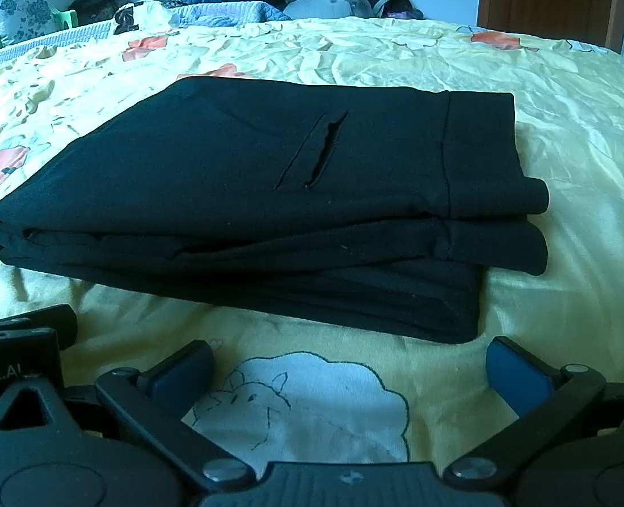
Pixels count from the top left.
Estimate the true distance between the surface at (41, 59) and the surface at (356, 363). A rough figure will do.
The distance from the surface at (41, 59) to the surface at (356, 363) is 907 mm.
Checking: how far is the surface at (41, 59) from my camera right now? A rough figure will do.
Measured from the camera, the surface at (41, 59) is 683 mm away.
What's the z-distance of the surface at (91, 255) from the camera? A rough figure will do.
From the viewpoint of this photo, the surface at (91, 255) is 176 mm away.
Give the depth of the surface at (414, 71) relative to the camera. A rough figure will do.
In camera coordinates, the surface at (414, 71) has a depth of 421 mm.
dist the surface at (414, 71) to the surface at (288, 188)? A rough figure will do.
Measured in 3D, the distance from the surface at (414, 71) to the surface at (288, 188) is 326 mm.
